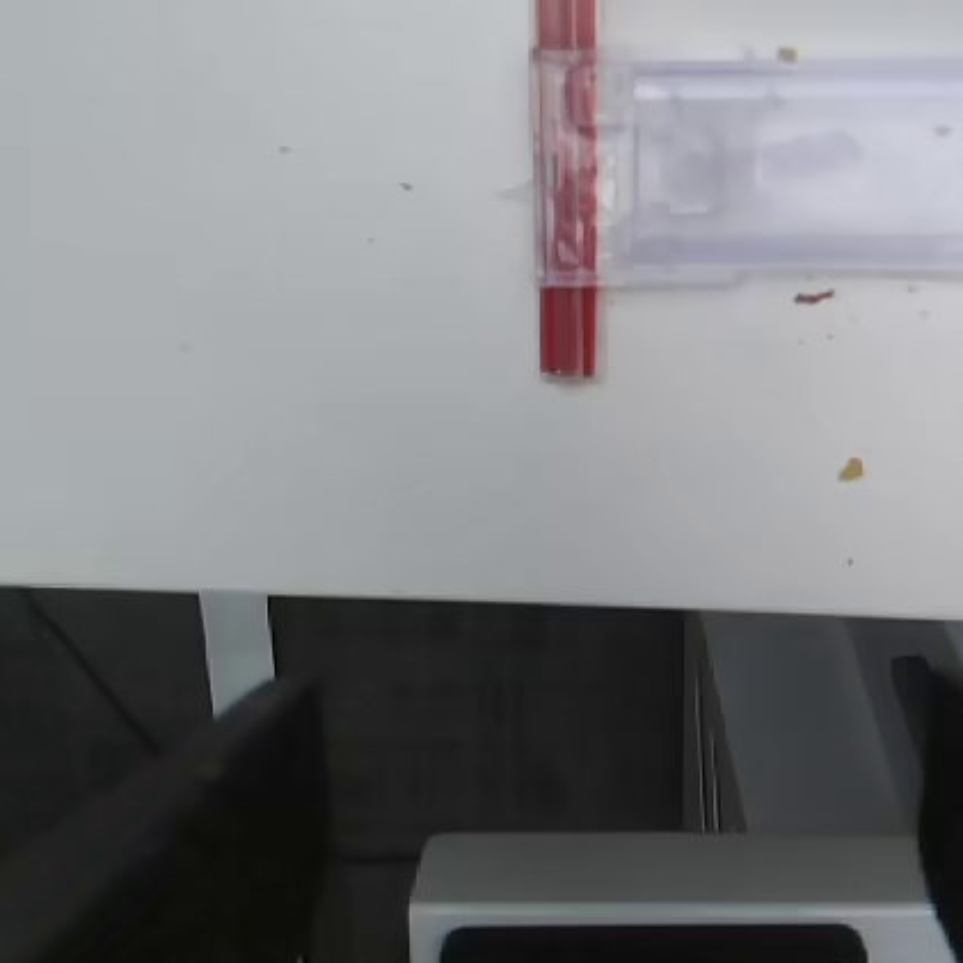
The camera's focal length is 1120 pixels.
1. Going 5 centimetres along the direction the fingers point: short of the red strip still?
yes
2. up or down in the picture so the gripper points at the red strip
up
